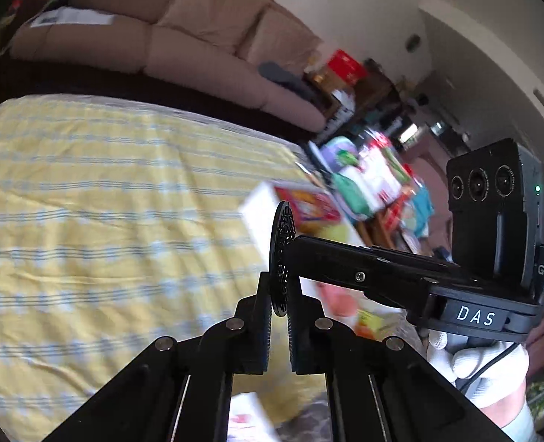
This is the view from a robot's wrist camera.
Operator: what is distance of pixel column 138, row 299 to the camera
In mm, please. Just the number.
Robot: 190
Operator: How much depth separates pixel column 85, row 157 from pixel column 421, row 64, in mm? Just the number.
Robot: 2105
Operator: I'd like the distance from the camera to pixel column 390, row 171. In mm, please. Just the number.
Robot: 683
